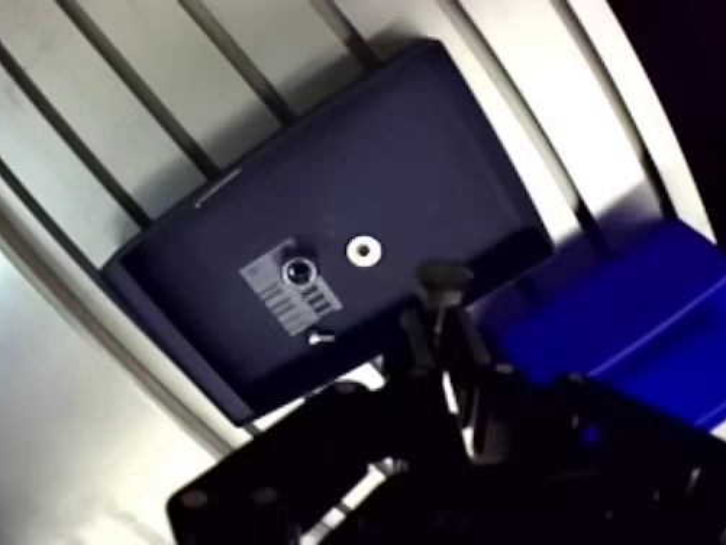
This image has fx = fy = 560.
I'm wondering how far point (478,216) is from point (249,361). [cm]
15.7 cm
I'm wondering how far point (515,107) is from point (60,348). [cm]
30.7 cm
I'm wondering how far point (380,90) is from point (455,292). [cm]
13.8 cm
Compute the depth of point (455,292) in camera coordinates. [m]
0.159 m
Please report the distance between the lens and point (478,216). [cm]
29.2 cm
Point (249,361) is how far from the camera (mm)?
326 mm
